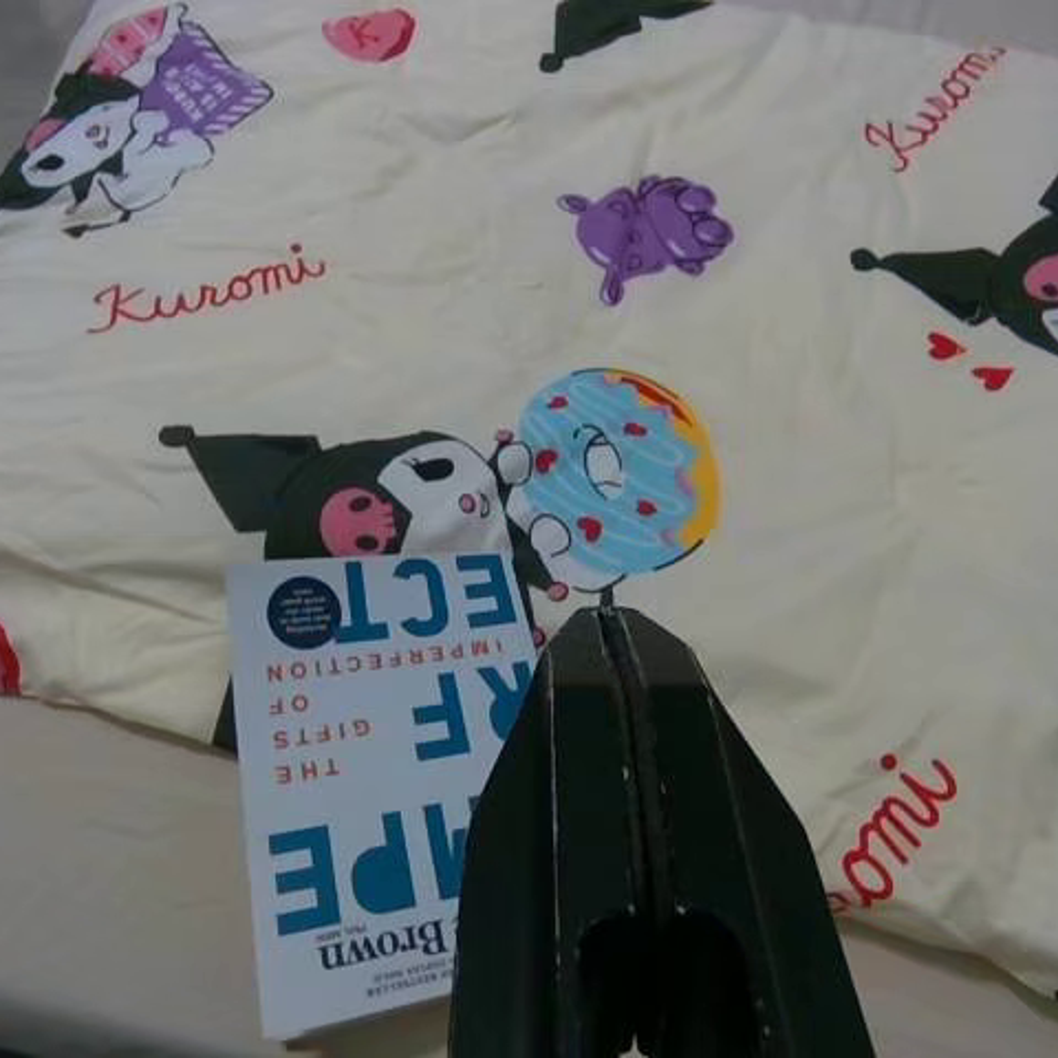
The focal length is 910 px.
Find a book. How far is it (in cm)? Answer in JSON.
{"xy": [369, 772], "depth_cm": 39.7}
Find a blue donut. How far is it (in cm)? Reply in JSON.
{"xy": [611, 472], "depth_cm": 49.3}
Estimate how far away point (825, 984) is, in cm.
6.5
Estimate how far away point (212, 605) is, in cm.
45.7
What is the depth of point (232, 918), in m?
0.40
